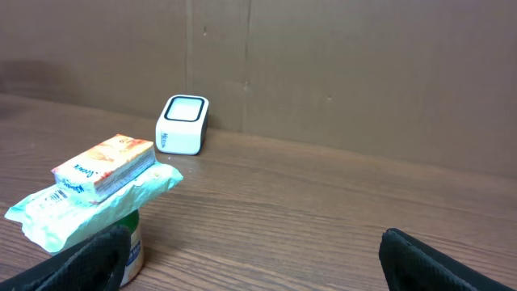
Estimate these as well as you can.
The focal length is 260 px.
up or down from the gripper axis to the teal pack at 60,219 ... down
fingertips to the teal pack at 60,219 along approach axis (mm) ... 89
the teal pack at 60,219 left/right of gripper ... left
